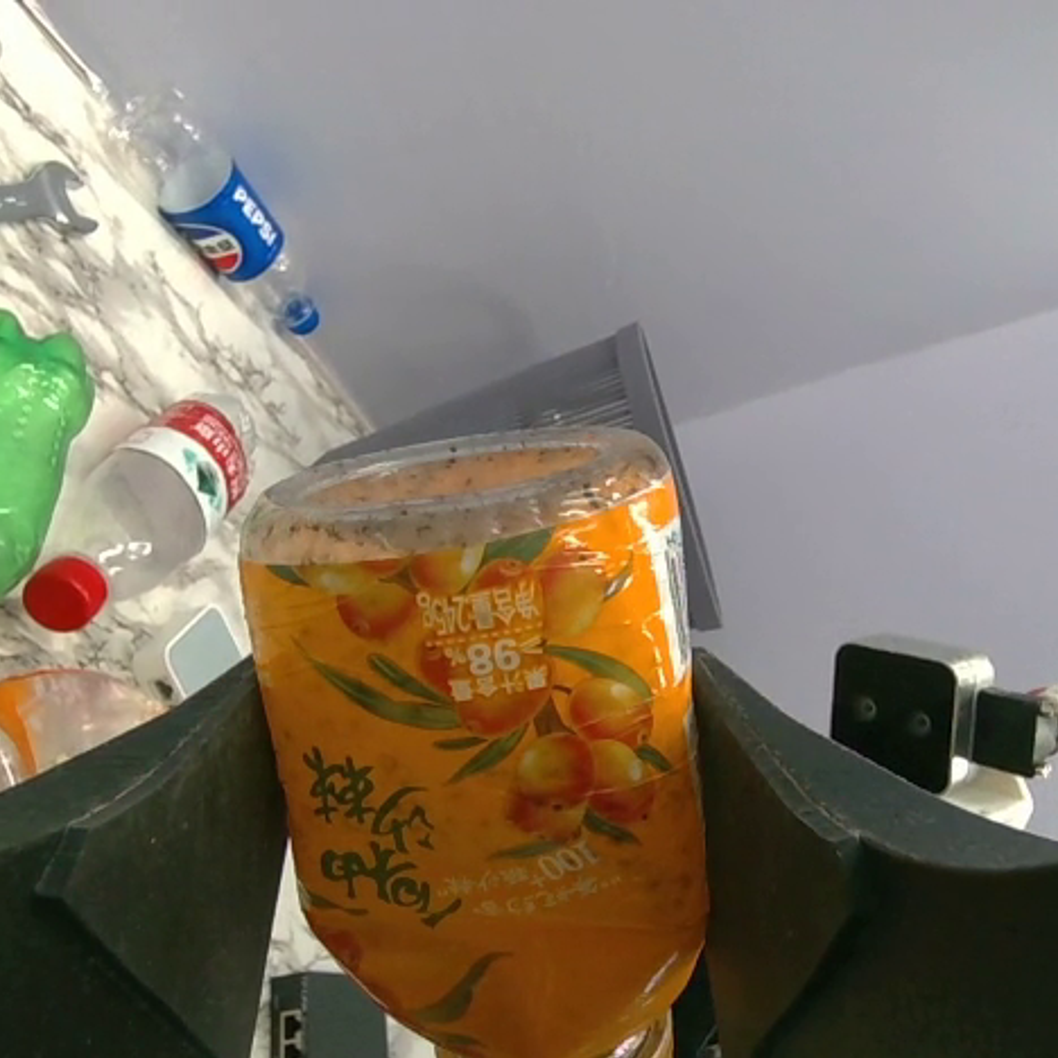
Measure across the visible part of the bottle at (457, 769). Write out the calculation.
Real size ≈ 5.4 cm
Opposite edges: (282, 784), (695, 750)
Apparent size = √((695 - 282)² + (784 - 750)²) = 414 px
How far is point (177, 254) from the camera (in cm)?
64.1
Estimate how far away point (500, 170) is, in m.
0.712
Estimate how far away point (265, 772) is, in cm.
12.3
